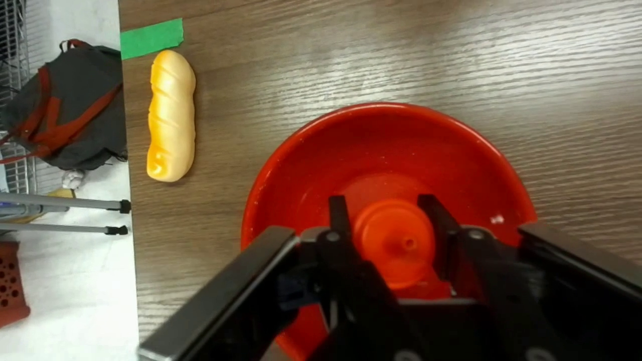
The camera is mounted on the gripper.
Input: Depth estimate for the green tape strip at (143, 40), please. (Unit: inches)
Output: approx. 12.0 in
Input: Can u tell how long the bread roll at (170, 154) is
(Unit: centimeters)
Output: approx. 9.8 cm
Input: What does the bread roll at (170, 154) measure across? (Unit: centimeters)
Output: approx. 3.2 cm
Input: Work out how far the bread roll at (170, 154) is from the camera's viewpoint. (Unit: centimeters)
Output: approx. 27.3 cm
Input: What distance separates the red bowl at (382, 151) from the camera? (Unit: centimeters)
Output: approx. 24.5 cm
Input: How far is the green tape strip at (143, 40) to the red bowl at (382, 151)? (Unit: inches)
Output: approx. 8.7 in
